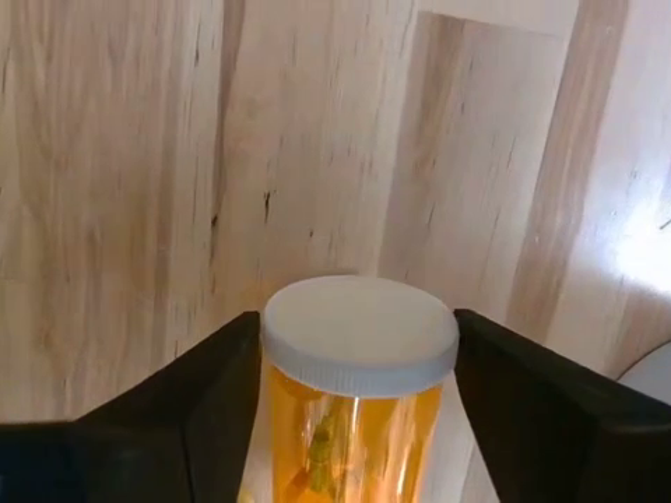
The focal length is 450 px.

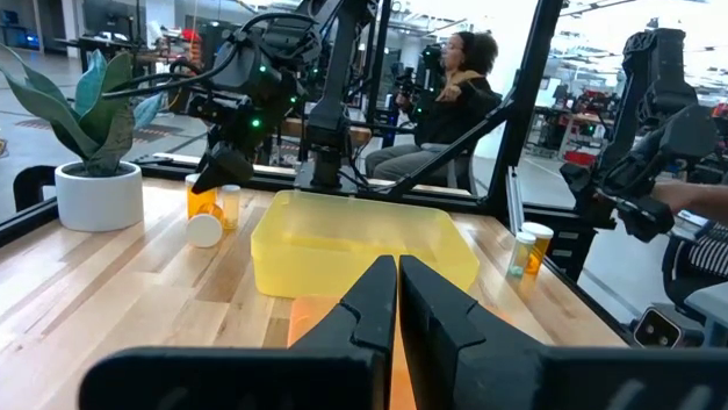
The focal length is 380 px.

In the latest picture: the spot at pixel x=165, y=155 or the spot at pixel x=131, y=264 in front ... The spot at pixel x=131, y=264
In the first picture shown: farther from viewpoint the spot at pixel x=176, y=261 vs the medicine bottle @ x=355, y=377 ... The spot at pixel x=176, y=261
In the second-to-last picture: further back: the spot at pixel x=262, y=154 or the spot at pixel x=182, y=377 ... The spot at pixel x=262, y=154
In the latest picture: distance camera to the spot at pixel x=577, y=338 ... 431 mm
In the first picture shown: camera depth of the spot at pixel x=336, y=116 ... 103 mm
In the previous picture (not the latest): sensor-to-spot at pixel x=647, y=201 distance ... 129 mm
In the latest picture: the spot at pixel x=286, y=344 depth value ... 355 mm
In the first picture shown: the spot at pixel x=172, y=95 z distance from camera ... 95 mm
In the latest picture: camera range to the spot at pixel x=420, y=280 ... 86 mm
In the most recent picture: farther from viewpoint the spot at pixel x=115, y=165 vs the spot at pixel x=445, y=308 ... The spot at pixel x=115, y=165
